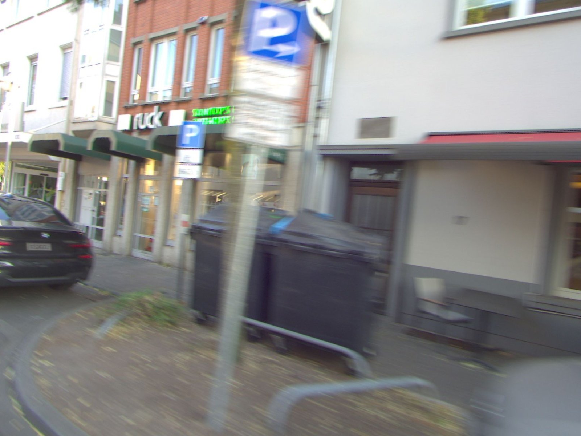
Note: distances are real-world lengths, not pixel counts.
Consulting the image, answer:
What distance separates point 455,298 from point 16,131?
12978 mm

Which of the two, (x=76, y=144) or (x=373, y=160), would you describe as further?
(x=76, y=144)

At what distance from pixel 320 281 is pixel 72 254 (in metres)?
3.78

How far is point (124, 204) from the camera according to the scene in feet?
35.4

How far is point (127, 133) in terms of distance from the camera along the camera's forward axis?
33.2ft

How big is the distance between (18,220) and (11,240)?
0.41m

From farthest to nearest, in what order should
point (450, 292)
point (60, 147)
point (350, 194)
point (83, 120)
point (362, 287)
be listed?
point (83, 120) → point (60, 147) → point (350, 194) → point (450, 292) → point (362, 287)

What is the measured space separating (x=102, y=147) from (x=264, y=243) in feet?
21.5

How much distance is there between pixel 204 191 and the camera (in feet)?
29.5

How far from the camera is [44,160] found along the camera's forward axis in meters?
12.0

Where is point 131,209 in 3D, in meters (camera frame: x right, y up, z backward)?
(-4.34, 0.21, -9.79)

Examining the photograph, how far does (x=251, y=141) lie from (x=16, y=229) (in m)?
3.96

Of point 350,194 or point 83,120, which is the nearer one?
point 350,194

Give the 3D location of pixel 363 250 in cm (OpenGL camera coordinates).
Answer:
(75, -32, -369)

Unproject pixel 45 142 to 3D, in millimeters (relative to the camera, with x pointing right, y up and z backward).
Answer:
(-7041, 2080, -10375)

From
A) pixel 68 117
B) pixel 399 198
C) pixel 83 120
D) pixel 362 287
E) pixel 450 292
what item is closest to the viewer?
pixel 362 287

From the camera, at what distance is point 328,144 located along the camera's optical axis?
6.85 metres

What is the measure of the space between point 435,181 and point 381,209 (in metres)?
1.07

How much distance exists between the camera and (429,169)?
5829 mm

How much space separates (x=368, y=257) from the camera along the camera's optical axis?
352 cm

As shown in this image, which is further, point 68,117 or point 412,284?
point 68,117

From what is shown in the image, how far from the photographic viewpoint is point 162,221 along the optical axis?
9054mm

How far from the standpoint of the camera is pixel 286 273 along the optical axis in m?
3.98
